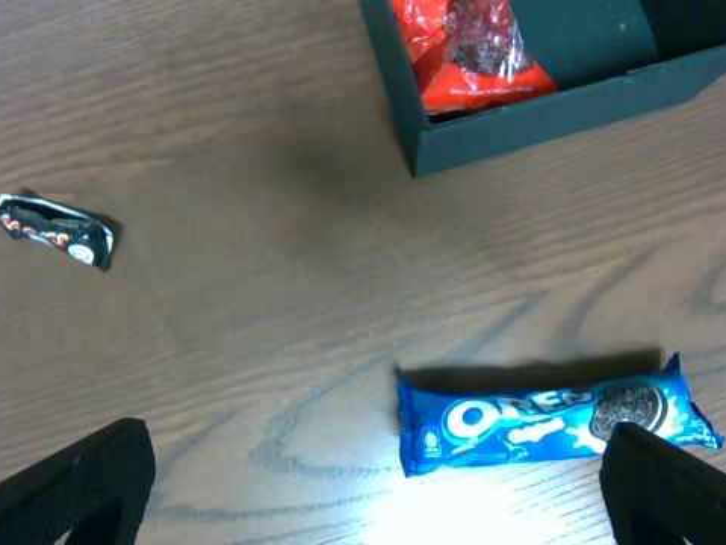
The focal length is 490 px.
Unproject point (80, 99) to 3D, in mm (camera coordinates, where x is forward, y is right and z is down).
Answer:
(362, -207, -127)

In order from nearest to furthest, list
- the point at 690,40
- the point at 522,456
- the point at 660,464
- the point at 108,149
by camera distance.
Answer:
the point at 660,464
the point at 522,456
the point at 690,40
the point at 108,149

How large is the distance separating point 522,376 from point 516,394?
1.34 inches

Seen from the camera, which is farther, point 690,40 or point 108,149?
point 108,149

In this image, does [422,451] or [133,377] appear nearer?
[422,451]

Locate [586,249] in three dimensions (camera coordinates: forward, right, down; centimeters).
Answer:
(32.9, 15.1, -1.6)

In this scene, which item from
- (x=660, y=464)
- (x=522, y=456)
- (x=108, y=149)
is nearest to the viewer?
(x=660, y=464)

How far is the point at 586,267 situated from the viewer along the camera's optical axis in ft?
1.075

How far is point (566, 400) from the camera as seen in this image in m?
0.281

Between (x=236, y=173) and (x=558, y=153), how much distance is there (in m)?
0.226

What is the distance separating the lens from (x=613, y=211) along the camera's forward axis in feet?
1.089

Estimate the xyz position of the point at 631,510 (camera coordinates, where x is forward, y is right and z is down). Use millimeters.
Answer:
(83, 47, 41)

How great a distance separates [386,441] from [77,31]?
374mm

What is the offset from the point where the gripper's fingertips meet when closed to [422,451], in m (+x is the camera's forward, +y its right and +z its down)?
(0.188, 0.034, 0.070)

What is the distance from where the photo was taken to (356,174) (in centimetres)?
34.4

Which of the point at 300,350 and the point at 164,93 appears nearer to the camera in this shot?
the point at 300,350

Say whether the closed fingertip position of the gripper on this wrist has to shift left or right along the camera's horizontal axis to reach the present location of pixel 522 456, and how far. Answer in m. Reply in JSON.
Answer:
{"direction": "right", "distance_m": 0.092}

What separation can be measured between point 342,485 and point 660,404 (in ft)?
0.646

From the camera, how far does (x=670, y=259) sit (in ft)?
1.068

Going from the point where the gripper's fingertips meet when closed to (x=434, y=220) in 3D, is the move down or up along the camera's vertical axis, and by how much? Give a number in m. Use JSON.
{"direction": "up", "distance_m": 0.070}

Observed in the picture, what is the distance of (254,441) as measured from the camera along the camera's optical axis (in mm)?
323

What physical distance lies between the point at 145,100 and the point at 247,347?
19.5cm

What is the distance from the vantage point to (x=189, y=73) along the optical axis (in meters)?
0.361

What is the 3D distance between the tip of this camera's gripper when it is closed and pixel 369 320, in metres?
0.235

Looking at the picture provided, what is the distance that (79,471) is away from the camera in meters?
0.075

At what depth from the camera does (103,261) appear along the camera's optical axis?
33.5 centimetres

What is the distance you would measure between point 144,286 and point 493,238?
0.794 feet
